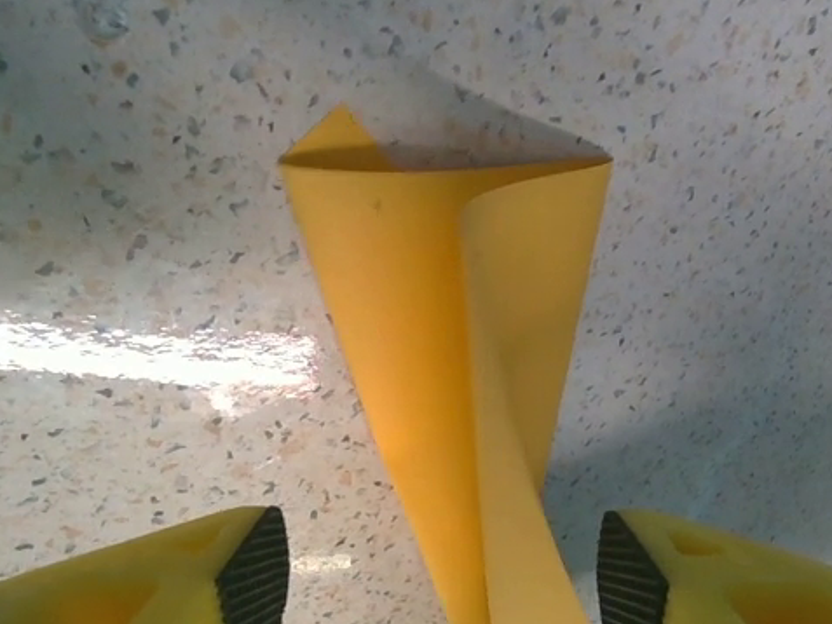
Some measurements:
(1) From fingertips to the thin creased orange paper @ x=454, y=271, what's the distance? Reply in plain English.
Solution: Straight-line range from the fingertips to the thin creased orange paper @ x=454, y=271: 6.0 cm.
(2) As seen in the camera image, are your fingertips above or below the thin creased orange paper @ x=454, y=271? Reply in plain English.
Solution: In the camera image, the fingertips are below the thin creased orange paper @ x=454, y=271.
